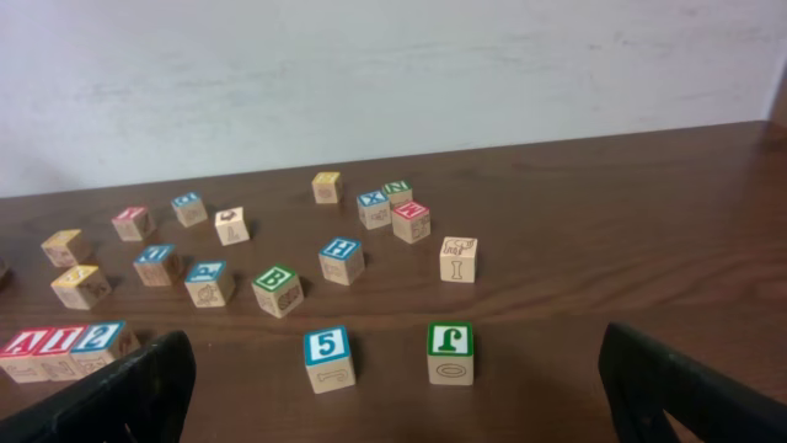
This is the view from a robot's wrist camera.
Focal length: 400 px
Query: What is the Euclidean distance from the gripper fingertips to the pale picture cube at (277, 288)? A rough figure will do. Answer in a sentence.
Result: Measured from the fingertips, the pale picture cube at (277, 288) is 26 cm away.
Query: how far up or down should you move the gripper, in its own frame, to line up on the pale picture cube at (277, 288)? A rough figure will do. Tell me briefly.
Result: You'd move 12 cm down.
